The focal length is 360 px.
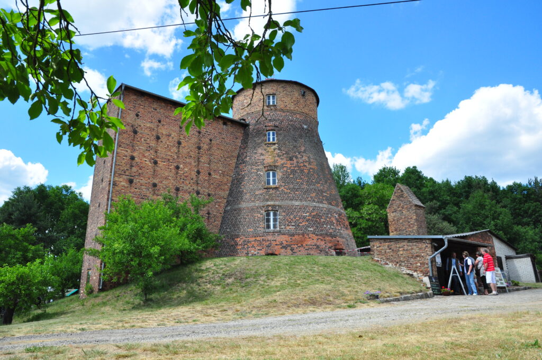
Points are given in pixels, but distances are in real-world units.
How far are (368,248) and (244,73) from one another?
28531 mm

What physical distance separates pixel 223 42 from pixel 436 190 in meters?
48.6

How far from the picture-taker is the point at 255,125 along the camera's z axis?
74.7 feet

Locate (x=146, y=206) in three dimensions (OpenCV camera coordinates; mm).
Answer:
(-4835, 1041, 14188)

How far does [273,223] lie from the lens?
19609mm

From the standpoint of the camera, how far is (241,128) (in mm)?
23312

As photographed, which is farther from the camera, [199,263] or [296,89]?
[296,89]

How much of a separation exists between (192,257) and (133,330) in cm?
927

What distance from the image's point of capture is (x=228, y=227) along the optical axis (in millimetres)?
20219

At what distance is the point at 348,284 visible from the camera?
12.8 metres

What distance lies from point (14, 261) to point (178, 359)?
26.4 meters

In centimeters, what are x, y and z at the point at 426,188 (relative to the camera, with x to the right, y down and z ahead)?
(2026, 107, 4750)

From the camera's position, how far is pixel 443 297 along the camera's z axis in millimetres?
12523

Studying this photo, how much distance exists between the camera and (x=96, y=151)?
341 centimetres

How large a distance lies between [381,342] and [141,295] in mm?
10378

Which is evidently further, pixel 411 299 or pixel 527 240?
pixel 527 240

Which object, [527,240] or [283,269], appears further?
[527,240]

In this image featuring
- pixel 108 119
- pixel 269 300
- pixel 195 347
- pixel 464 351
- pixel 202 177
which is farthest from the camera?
pixel 202 177

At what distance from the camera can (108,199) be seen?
1702 cm

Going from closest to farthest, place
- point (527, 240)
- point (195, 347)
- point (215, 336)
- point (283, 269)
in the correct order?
point (195, 347) → point (215, 336) → point (283, 269) → point (527, 240)

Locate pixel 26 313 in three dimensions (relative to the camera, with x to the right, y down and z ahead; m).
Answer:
(-9.42, 5.15, 14.04)

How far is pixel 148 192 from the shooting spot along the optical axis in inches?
726

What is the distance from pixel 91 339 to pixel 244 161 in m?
16.0
